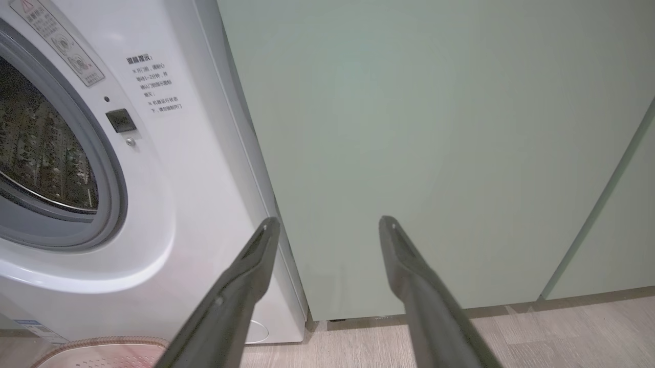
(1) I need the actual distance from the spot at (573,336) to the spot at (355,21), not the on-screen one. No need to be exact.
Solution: The spot at (573,336) and the spot at (355,21) are 68 cm apart.
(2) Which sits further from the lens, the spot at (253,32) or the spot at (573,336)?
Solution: Out of the spot at (573,336) and the spot at (253,32), the one further from the camera is the spot at (573,336).
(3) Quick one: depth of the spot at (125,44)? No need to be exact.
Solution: Seen from the camera, the spot at (125,44) lies at a depth of 20 cm.
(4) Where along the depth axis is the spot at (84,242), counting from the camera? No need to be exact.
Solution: The range from the camera to the spot at (84,242) is 36 cm.
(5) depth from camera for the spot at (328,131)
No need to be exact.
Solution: The distance from the camera to the spot at (328,131) comes out to 26 cm.
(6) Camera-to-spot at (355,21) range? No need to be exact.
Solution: Seen from the camera, the spot at (355,21) lies at a depth of 20 cm.
